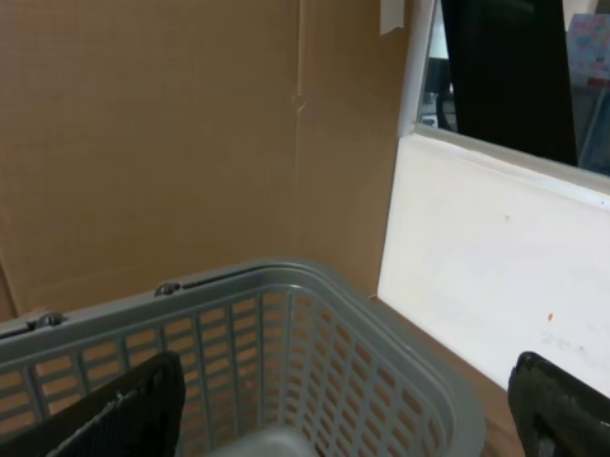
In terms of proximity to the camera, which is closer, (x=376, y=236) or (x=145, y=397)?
(x=145, y=397)

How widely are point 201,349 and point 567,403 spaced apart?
0.429m

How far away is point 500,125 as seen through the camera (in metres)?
0.622

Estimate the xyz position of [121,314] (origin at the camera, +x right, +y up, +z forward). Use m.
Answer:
(-0.168, -0.079, 0.398)

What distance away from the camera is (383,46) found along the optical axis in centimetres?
64.6

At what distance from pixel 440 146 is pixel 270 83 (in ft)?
1.011

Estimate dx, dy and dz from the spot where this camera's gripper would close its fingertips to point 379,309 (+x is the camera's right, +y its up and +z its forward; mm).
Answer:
(66, -46, 308)

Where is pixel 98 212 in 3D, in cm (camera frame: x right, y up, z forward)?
(-24.1, 1.9, 50.7)

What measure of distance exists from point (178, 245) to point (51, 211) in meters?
0.154

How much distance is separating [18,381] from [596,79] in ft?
2.343

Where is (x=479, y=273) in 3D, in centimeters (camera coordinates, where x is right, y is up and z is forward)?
(29.2, -7.5, 66.4)

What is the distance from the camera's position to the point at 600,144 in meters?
0.511

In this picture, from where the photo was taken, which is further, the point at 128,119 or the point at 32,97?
the point at 128,119

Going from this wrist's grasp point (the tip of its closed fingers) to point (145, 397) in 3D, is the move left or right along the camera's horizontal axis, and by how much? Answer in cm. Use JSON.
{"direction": "left", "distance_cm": 3.9}

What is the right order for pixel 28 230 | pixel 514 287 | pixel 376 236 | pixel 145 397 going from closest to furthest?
pixel 145 397
pixel 28 230
pixel 514 287
pixel 376 236

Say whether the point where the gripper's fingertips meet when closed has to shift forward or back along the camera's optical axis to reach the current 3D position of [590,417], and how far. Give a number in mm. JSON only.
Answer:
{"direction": "back", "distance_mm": 33}

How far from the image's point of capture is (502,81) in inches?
23.80

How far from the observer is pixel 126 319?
0.402 m

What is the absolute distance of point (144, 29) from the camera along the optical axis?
0.460 meters

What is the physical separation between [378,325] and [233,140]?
1.061 ft

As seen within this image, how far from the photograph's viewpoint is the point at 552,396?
72 mm

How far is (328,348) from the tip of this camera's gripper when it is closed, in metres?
0.370

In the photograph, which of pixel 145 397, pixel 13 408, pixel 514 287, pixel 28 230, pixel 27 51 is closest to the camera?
pixel 145 397

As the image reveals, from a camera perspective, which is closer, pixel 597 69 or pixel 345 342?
pixel 345 342

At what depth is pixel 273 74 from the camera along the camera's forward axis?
56.2cm

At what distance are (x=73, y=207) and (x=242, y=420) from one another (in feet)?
1.059

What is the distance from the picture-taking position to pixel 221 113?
1.783 feet
